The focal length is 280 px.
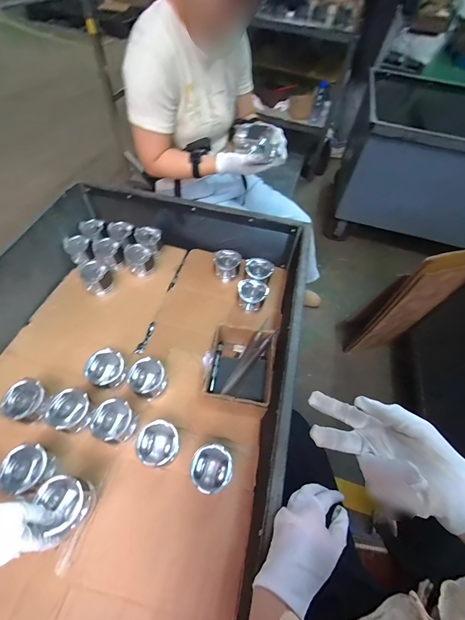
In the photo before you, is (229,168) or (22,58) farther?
(22,58)

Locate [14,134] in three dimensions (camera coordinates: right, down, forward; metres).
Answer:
(-1.427, -1.150, 1.810)

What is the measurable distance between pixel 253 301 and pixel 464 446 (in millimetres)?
1205

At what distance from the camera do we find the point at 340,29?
1.292m

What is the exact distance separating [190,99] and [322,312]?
1.114 m

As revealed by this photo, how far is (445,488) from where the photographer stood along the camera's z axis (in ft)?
0.886

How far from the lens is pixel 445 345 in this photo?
107.7cm

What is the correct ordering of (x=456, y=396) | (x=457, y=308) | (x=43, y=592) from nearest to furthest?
(x=43, y=592), (x=457, y=308), (x=456, y=396)

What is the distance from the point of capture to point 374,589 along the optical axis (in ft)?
1.395

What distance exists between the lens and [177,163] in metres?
0.741

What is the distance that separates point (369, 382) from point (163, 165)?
129.7 cm

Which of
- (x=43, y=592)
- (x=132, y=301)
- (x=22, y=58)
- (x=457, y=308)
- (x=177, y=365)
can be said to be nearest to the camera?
(x=43, y=592)

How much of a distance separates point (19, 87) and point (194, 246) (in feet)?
5.685

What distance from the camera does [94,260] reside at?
805 millimetres

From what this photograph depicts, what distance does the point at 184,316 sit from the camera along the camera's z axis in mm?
826

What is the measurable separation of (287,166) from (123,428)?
5.045 ft

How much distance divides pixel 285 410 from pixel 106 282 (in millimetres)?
640

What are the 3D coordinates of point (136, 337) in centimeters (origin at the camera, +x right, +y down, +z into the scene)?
(-26.5, 7.6, 76.5)

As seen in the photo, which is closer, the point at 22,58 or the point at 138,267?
the point at 138,267

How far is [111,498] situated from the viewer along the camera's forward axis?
21.65 inches

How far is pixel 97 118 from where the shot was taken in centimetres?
177.8

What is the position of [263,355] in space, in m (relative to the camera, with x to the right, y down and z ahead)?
(0.083, 0.124, 0.748)

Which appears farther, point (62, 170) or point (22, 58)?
point (62, 170)
